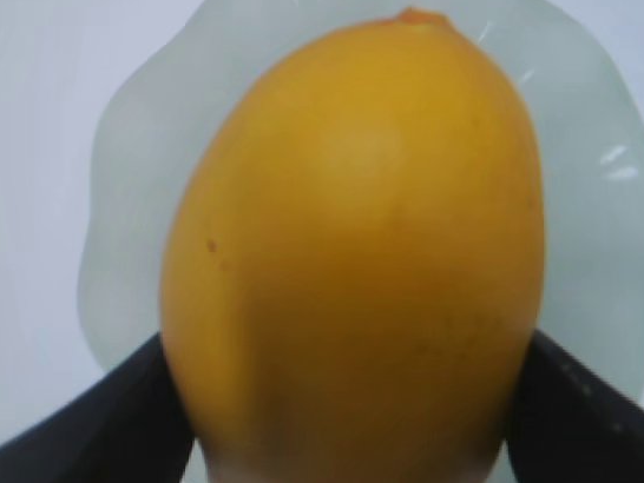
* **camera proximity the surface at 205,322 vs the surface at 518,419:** The surface at 205,322
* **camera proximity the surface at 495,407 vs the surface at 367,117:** The surface at 367,117
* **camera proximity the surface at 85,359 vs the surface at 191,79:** The surface at 191,79
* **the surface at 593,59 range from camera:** 23.2 cm
